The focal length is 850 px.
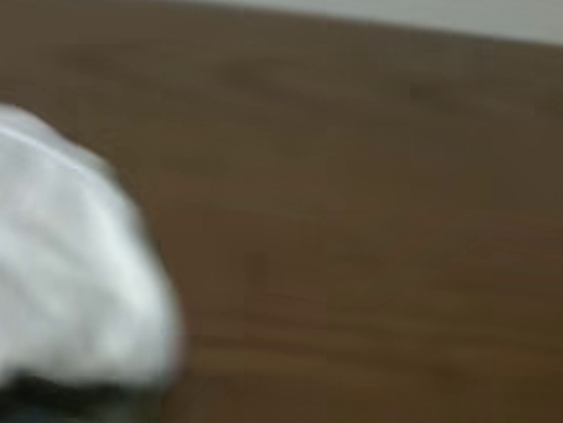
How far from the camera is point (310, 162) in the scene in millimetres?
457

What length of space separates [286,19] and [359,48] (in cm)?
5.8

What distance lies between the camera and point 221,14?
1.956 feet

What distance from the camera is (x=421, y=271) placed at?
392 millimetres

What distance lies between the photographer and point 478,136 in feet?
1.65

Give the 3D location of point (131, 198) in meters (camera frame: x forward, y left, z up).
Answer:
(0.415, 0.065, 0.006)

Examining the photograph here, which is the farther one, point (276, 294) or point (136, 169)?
point (136, 169)

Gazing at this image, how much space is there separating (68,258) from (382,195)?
221 mm

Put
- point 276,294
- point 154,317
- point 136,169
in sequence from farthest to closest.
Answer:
point 136,169 > point 276,294 > point 154,317

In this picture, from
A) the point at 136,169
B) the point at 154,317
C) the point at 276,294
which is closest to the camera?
the point at 154,317

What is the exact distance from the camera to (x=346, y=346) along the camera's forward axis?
0.35 meters

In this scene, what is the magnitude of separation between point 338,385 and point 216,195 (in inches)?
5.09

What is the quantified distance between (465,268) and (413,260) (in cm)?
2.5

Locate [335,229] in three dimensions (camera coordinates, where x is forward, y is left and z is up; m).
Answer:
(0.412, -0.027, -0.009)

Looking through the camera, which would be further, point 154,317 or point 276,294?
point 276,294

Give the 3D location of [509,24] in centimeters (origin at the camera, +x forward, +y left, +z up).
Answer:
(63.2, -17.5, 14.5)

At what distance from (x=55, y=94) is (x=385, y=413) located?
0.857ft

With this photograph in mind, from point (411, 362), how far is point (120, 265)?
138 mm

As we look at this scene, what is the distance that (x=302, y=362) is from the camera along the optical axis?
0.34 meters

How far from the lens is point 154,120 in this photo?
0.47 metres

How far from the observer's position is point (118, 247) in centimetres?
25.9

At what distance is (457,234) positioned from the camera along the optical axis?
0.42 m
